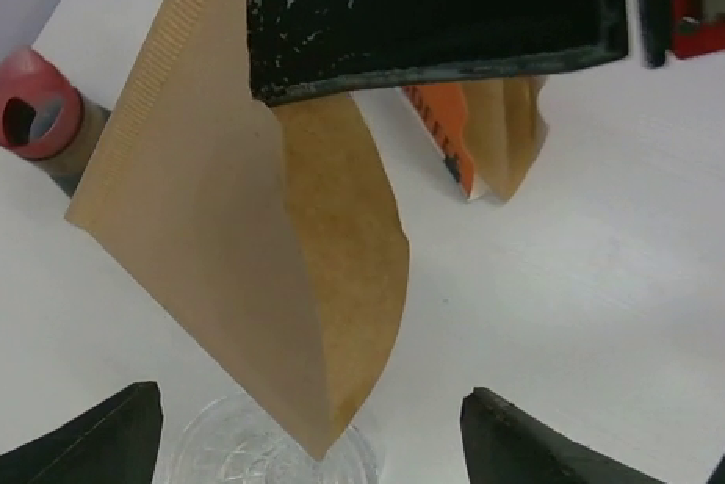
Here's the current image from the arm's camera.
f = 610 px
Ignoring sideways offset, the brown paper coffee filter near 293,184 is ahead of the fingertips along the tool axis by 4 cm.
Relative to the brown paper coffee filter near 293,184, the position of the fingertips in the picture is lower.
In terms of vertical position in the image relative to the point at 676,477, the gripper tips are further up.
